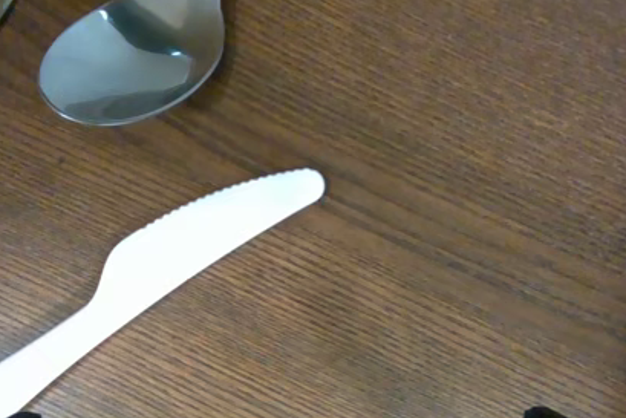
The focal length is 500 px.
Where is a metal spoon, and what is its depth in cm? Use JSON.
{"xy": [133, 58], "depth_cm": 15.0}
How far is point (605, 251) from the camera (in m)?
0.16
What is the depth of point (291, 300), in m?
0.16
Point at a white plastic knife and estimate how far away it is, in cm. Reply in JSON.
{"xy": [184, 242], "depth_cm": 16.0}
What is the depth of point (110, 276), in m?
0.16
